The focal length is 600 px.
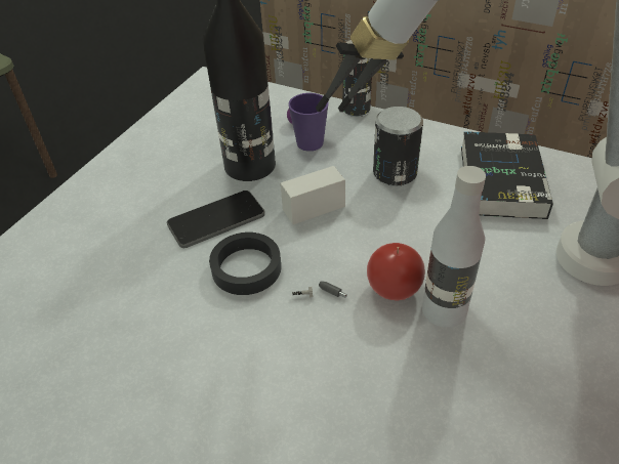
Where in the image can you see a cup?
(307,123)

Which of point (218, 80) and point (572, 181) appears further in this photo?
point (572, 181)

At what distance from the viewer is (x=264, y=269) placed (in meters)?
0.823

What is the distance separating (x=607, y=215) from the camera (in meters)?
0.754

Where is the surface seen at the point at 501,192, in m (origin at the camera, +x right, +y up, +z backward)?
(0.295, 0.061, -0.908)

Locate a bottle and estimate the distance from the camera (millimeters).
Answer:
(239, 88), 875 millimeters

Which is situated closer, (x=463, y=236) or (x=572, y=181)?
(x=463, y=236)

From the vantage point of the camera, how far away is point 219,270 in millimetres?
824

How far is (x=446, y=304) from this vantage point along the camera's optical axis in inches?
29.13

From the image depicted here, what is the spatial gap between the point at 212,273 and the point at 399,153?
13.41 inches

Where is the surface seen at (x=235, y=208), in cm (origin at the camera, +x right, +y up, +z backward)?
(-11.6, 3.7, -93.8)

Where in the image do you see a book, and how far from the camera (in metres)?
(508,174), 0.937 metres

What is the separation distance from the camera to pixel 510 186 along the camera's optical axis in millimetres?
915

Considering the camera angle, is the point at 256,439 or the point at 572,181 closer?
the point at 256,439

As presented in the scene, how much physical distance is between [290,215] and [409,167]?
0.680 ft

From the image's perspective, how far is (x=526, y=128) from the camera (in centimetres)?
133.5

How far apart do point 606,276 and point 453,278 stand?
0.245m

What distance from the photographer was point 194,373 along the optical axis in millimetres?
737

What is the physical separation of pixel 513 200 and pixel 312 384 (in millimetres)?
422

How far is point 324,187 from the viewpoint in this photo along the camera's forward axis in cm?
89.6
